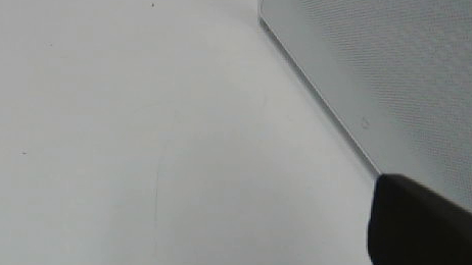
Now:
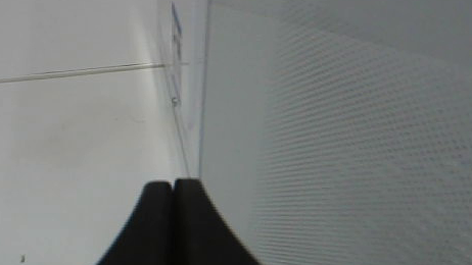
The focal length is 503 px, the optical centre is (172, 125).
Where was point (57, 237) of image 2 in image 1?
out of view
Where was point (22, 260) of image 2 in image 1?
[152, 5]
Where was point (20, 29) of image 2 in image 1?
out of view
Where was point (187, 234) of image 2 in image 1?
on the gripper
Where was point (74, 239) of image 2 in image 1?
[183, 0]
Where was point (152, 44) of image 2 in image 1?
out of view
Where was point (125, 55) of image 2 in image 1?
out of view
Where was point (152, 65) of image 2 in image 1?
out of view
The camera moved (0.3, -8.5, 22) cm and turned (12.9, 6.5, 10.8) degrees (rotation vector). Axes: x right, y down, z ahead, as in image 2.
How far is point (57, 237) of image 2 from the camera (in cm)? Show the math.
Same point in image 1: out of view, so can't triangulate
Depth by eye ≈ 35.6 cm
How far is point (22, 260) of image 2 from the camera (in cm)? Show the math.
Same point in image 1: (152, 5)
Lens distortion: small
With the camera's turn undone = (152, 5) rotated by (-12.9, -6.5, -10.8) degrees = (84, 130)
Shift in y = 130 − 260 = -130 px
Pixels from centre = 130 − 125 = 5 px
Depth = (focal length × move down − pixels from centre × move ahead) ÷ shift = (503 × (-8.5) − 5 × 22) ÷ (-130) = (-4275.5 − 110) ÷ (-130) = -4385.5 ÷ (-130) = 33.7 cm
